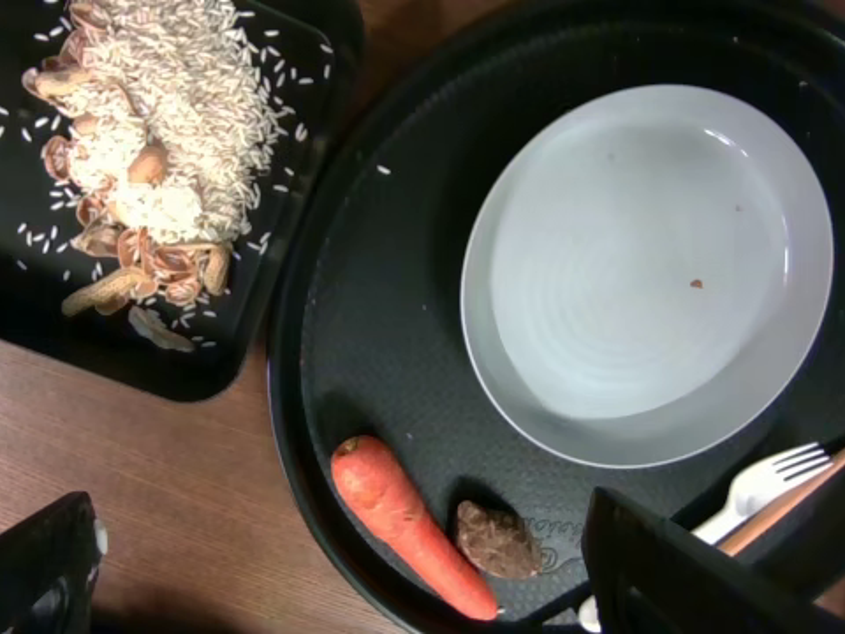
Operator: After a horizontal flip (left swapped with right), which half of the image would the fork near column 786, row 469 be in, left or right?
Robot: Left
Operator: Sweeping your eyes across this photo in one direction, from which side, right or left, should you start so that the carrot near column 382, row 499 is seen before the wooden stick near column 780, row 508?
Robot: Left
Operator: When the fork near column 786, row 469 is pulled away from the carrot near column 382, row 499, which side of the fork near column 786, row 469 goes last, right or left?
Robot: Left
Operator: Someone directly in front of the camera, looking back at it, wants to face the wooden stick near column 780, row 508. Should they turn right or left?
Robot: Left
